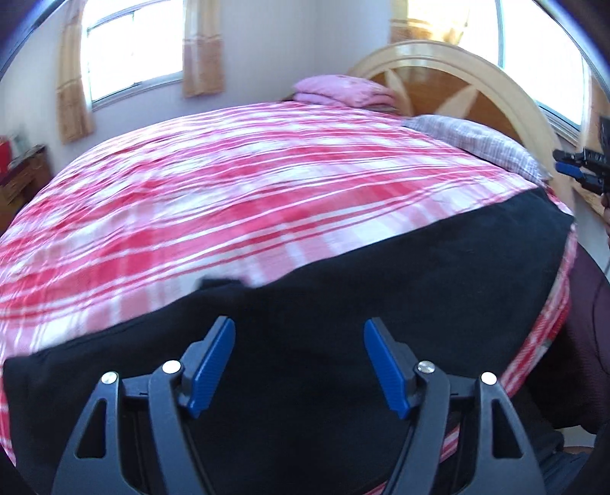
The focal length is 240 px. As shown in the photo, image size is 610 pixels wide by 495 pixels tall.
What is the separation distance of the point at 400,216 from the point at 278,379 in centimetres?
21.1

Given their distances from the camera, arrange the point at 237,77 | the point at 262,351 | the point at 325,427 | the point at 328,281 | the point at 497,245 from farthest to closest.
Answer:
the point at 237,77, the point at 497,245, the point at 328,281, the point at 262,351, the point at 325,427

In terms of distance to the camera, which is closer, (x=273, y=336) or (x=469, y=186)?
(x=273, y=336)

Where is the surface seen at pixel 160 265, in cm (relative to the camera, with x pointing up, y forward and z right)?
(-0.5, 18.6, -12.6)

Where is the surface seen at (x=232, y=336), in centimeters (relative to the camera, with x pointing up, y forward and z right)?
(-3.7, 10.7, -3.2)

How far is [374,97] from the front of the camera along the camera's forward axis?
3.230 ft

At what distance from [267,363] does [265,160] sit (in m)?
0.342

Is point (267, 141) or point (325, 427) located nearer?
point (325, 427)

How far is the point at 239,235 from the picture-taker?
21.7 cm

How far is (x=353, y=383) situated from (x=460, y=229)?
0.197m

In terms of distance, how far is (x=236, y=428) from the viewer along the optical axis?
10.0 centimetres

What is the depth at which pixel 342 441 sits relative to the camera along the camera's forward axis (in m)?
0.097

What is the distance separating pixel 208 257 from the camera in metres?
0.195

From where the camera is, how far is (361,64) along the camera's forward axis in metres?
1.201

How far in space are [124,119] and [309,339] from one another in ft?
7.934

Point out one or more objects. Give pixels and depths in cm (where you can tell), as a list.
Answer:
- folded pink blanket (343, 91): 98.3 cm
- arched wooden headboard (477, 80)
- striped pillow (480, 145): 54.3 cm
- red plaid bed (248, 198): 27.4 cm

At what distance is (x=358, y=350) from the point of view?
136mm

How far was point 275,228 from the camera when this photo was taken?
0.224 m
